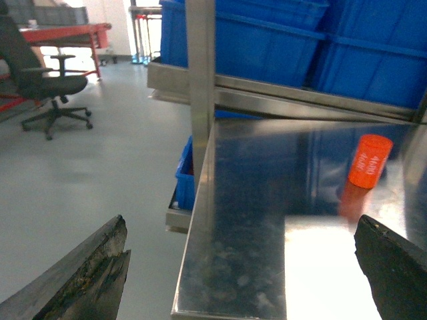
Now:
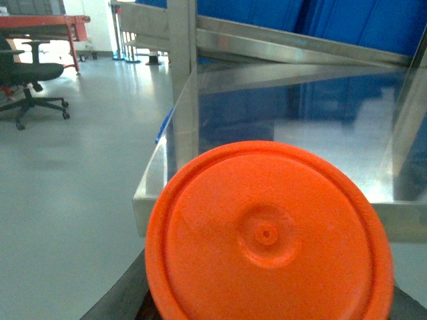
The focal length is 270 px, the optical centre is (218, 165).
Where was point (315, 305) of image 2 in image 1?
out of view
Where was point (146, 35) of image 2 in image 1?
[169, 90]
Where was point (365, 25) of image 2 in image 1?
[371, 81]
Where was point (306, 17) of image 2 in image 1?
[316, 69]
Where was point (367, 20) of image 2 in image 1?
[373, 77]
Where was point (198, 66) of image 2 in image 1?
[215, 123]
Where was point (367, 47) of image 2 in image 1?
[373, 100]
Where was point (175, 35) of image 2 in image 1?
[195, 95]
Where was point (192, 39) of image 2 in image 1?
[210, 97]
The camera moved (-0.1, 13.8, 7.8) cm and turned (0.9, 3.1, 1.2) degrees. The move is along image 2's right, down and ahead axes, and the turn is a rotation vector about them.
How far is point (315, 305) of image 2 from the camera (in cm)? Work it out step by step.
In image 1: out of view, so can't triangulate
Depth by eye ≈ 6.0 cm
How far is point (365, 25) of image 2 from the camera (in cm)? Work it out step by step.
In image 1: (371, 81)
Lens distortion: small
Without the rotation = (371, 81) rotated by (-0.9, -3.1, -1.2) degrees = (350, 85)
Shift in y = 85 − 25 = 60 px
Pixels from centre = 85 − 165 = -80 px
Depth = (focal length × move down − pixels from centre × move ahead) / shift = (270 × 13.8 − (-80) × 7.8) / 60 = (3726 − (-624)) / 60 = 4350 / 60 = 72.5 cm
